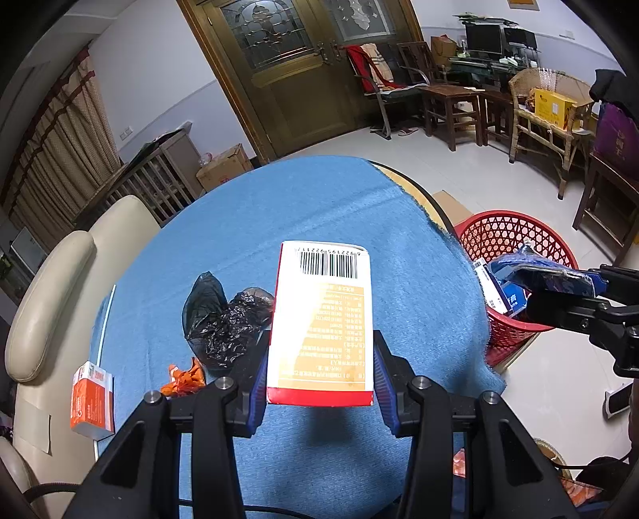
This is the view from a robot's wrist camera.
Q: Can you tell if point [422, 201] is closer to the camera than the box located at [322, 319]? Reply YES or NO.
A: NO
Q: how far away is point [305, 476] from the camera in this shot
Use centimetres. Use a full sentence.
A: The camera sees point [305, 476] at a depth of 16.7 centimetres.
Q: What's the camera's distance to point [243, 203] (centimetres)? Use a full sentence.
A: The camera is separated from point [243, 203] by 55.9 centimetres.
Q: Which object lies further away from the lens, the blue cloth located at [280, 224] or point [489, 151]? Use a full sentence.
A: In this photo, of the blue cloth located at [280, 224] and point [489, 151], the more distant one is point [489, 151].
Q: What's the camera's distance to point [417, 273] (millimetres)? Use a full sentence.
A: From where the picture was taken, point [417, 273] is about 274 millimetres away.
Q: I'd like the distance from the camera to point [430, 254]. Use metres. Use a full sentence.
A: From the lens, point [430, 254] is about 0.285 metres away.
